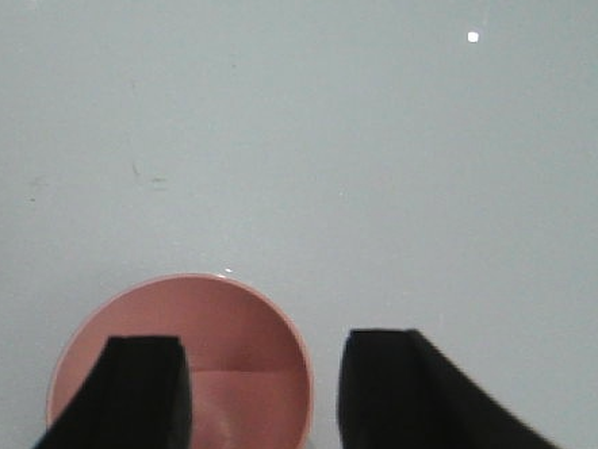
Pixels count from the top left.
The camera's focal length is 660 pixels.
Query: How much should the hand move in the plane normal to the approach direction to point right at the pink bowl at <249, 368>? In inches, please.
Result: 0.1 inches left and 5.9 inches down.
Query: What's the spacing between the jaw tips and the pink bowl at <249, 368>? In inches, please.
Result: About 10.5 inches.
